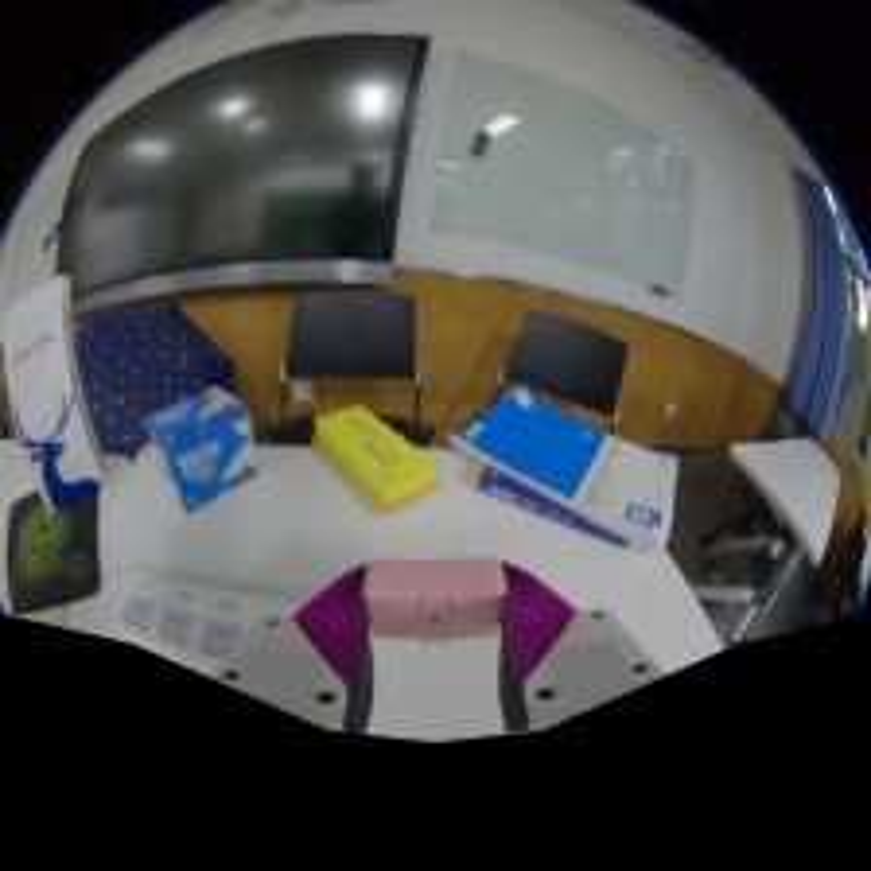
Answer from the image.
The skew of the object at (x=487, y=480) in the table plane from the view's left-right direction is 29 deg.
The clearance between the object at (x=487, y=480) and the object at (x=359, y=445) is 2.1 inches.
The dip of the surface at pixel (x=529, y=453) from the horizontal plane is 3 deg.
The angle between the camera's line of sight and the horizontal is 32 deg.
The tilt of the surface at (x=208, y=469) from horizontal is 89 deg.
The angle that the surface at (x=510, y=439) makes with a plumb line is 84 deg.
